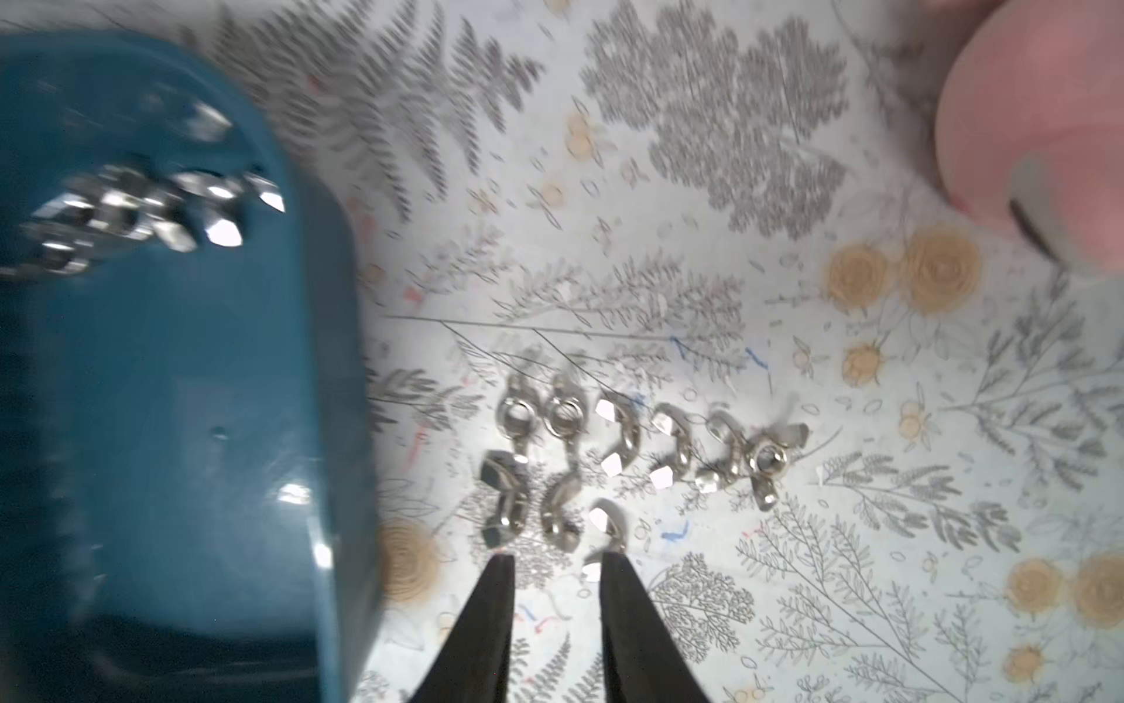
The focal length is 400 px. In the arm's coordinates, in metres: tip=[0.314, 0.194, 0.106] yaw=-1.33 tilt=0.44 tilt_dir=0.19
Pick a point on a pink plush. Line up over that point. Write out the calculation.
Pink plush: pixel (993, 120)
Going straight down, the gripper lands at: (553, 459)
Offset right in the image ≈ 0.148 m
Offset up in the image ≈ 0.124 m
Image right, in the arm's axes = (cos(yaw), sin(yaw)) = (cos(-1.33), sin(-1.33)) = (0.238, -0.971)
Image up, in the arm's axes = (-sin(yaw), cos(yaw)) = (0.971, 0.238)
Move = offset right × image right + offset up × image up = 0.148 × (0.238, -0.971) + 0.124 × (0.971, 0.238) = (0.156, -0.114) m
New position = tip + move = (0.314, 0.194) + (0.156, -0.114) = (0.470, 0.080) m
Distance to move = √(0.156² + (-0.114)²) = 0.193 m
Lined up already (within 0.02 m)? 0.193 ≥ 0.02, so no
